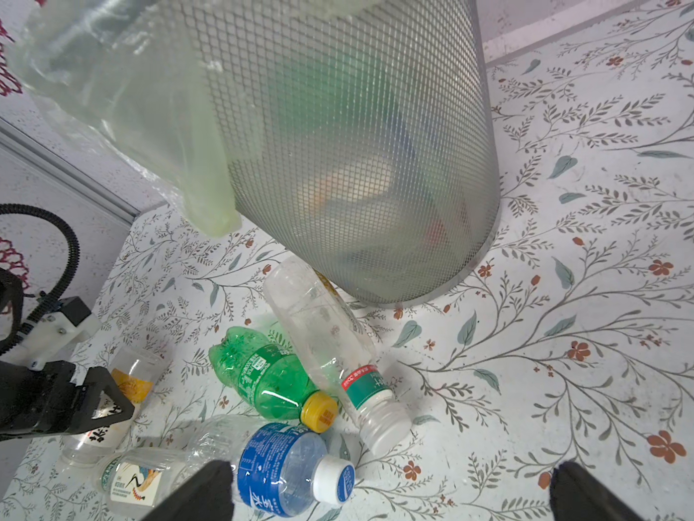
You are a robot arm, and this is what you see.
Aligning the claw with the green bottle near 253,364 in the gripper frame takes 13.2 cm to the left and 11.6 cm down.
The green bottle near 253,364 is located 26.4 cm from the end effector's fingertips.
